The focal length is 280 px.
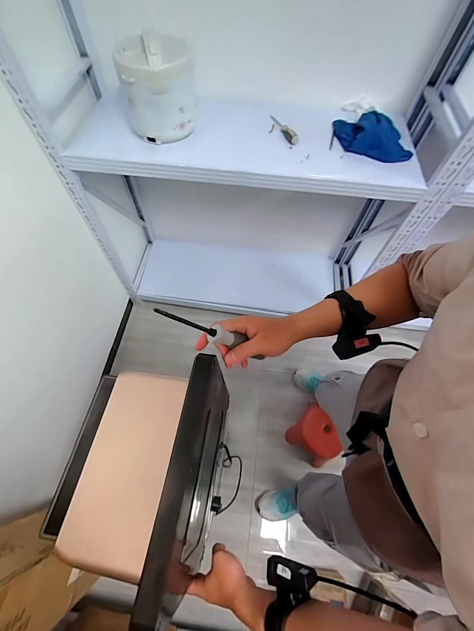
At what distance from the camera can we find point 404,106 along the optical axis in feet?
3.699

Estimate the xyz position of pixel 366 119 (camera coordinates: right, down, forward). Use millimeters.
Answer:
(415, -630, 897)

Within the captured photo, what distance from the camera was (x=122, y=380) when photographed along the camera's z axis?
0.428m

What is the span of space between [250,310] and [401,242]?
82.0 centimetres

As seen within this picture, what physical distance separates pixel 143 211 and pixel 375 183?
126.4 centimetres

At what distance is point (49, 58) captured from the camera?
0.969m

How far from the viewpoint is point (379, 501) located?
20.08 inches

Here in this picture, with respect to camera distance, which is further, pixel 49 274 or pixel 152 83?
pixel 49 274

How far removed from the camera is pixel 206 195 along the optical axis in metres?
1.695

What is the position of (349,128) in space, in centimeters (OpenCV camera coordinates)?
(37.6, -62.8, 93.5)

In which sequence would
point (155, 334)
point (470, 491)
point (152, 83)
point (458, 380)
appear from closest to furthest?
point (470, 491) → point (458, 380) → point (152, 83) → point (155, 334)

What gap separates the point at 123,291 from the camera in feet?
5.091

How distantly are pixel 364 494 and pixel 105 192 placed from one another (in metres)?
1.408

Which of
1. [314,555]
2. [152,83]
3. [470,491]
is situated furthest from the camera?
[314,555]

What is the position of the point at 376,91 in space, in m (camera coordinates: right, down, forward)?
(0.561, -0.900, 1.123)

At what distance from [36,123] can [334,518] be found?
1.317 m

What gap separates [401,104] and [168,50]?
0.898 meters

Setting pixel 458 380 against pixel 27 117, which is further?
pixel 27 117

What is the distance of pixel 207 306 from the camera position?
1611mm

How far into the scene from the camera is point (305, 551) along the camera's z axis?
1155 millimetres

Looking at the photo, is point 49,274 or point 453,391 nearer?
point 453,391

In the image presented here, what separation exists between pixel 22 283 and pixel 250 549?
144.3 cm

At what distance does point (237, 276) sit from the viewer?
1864 millimetres
